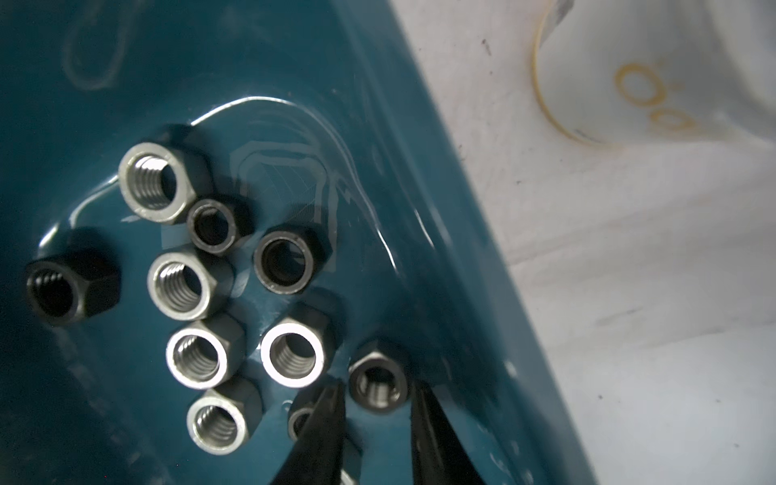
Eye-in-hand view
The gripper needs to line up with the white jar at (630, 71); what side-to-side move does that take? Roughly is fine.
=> It's 5 cm right.
